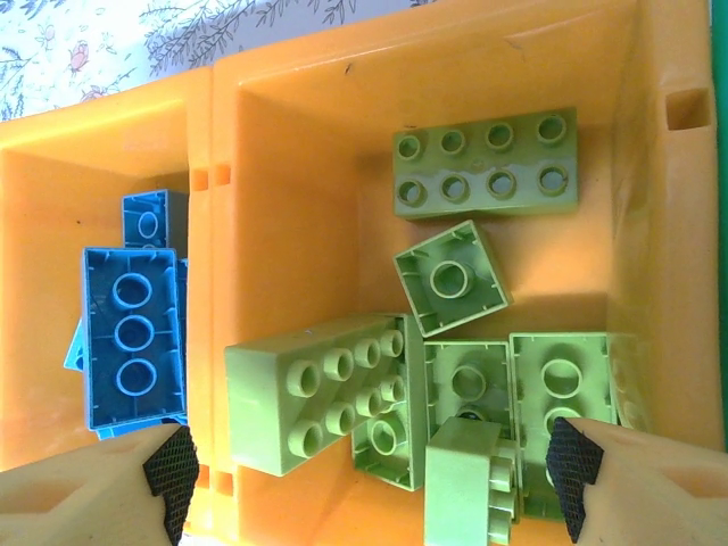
1. farther from camera: the surface at (59, 340) or the surface at (23, 471)? Tell me briefly.
The surface at (59, 340).
2. The surface at (7, 330) vs the surface at (248, 200): is the first one nearer the camera?
Nope
3. How far back from the lens is the surface at (400, 377)? Tell me briefly.
I'd say 0.160 metres.
4. Has the surface at (109, 416) got more than 0.2 metres of space between it and the camera?
Nope
5. I'd like the distance from the camera to the surface at (64, 248). Tell me briefly.
Depth: 0.193 metres.
